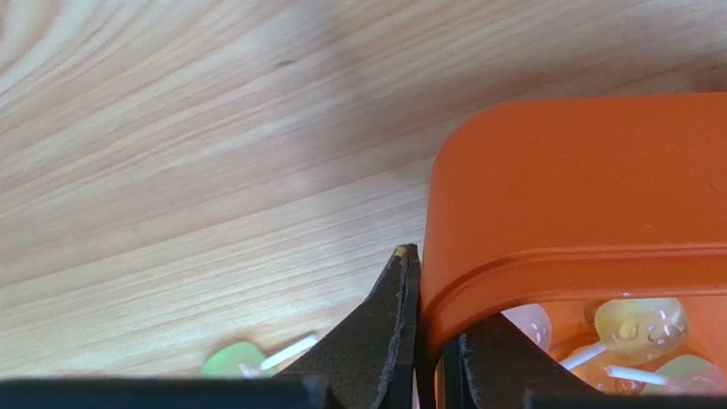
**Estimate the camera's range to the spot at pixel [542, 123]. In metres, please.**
The spot at pixel [542, 123] sits about 0.119 m away.

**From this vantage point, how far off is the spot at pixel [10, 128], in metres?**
Roughly 0.180 m from the viewpoint.

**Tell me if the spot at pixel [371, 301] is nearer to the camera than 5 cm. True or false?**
False

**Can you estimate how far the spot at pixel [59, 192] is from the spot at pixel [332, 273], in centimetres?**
Around 8.0 cm, point to point.

